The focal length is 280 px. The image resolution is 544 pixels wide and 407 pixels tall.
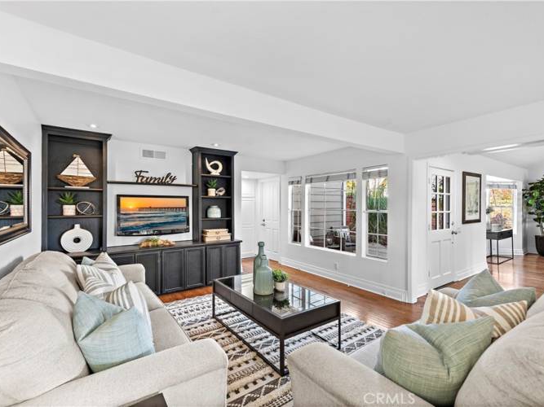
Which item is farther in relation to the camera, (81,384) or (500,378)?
(81,384)

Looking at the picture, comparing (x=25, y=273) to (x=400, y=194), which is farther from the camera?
(x=400, y=194)

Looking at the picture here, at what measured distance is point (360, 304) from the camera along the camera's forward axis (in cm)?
370

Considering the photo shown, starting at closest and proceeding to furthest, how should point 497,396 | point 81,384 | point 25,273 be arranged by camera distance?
1. point 497,396
2. point 81,384
3. point 25,273

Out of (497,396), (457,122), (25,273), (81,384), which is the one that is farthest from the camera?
(457,122)

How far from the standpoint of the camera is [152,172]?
4451 mm

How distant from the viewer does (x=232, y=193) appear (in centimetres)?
500

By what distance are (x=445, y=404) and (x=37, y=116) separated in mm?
4064

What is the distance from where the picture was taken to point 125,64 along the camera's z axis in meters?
1.82

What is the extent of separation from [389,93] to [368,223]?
95.0 inches

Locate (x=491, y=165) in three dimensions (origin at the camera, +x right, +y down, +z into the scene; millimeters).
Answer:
(4586, -793, 5899)

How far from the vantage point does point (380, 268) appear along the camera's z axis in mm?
4187

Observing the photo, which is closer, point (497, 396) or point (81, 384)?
point (497, 396)

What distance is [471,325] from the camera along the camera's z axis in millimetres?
1053

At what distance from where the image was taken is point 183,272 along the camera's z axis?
13.9ft

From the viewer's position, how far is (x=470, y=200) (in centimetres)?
508

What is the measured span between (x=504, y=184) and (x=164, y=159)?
332 inches

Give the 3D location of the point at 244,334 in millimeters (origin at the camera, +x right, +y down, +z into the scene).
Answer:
(-276, 1302, 2754)

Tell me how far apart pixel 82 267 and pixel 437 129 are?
396 centimetres

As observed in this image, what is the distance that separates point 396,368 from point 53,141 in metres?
4.43

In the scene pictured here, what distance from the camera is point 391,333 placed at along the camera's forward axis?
110 cm

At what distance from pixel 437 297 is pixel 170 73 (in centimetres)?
217

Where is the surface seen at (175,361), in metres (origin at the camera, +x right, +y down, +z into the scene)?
(-0.44, 0.71, 1.25)
